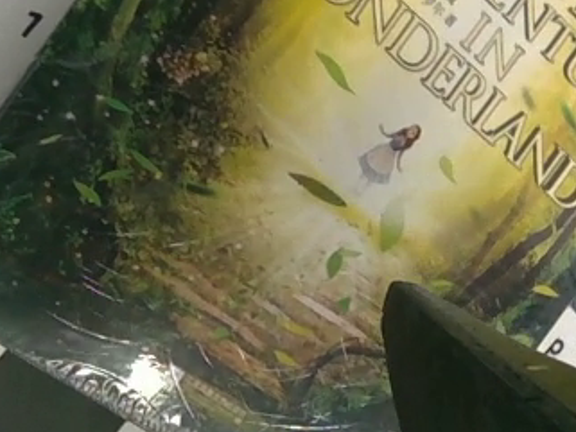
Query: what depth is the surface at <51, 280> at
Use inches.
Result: 7 in
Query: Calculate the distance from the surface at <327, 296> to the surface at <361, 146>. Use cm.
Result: 4 cm
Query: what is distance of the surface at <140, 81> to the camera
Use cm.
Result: 17 cm
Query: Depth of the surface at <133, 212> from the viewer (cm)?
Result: 17 cm
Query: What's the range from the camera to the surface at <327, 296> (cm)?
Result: 20 cm
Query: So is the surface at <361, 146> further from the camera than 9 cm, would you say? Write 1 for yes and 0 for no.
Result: 1
